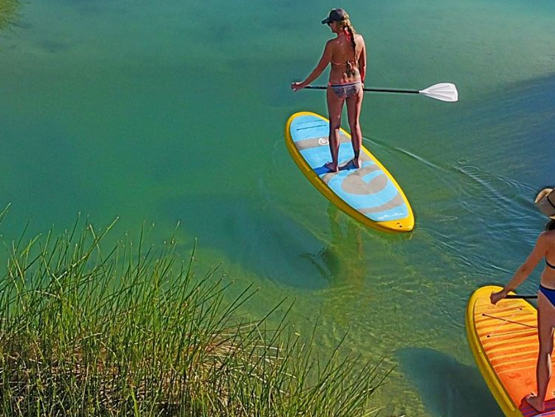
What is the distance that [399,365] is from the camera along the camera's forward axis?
20.4ft

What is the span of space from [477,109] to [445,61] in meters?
1.03

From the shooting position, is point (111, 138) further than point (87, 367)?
Yes

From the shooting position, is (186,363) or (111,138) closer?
(186,363)

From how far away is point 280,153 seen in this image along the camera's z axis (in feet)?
28.1

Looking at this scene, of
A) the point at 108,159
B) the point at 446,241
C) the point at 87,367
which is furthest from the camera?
the point at 108,159

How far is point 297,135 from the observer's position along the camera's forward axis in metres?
8.21

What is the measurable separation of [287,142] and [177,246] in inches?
49.9

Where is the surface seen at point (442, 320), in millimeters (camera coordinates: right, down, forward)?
(1020, 694, 6579)

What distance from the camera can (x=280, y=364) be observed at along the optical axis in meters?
5.64

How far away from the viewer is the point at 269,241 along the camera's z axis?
753 centimetres

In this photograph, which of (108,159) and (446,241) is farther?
(108,159)

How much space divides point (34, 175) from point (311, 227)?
2227mm

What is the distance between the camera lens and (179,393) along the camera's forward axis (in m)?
5.03

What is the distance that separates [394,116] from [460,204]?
1.54 metres

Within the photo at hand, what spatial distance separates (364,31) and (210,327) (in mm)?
5774

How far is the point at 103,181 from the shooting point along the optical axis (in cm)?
831

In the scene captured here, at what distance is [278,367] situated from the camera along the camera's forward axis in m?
5.70

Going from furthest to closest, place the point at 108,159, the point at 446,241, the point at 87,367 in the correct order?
the point at 108,159 → the point at 446,241 → the point at 87,367

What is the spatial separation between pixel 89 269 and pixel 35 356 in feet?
6.30

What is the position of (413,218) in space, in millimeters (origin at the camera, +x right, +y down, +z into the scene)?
(948, 71, 7391)

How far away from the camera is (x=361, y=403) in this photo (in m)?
5.35

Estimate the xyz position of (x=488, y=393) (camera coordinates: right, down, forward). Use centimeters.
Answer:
(118, 104, 593)
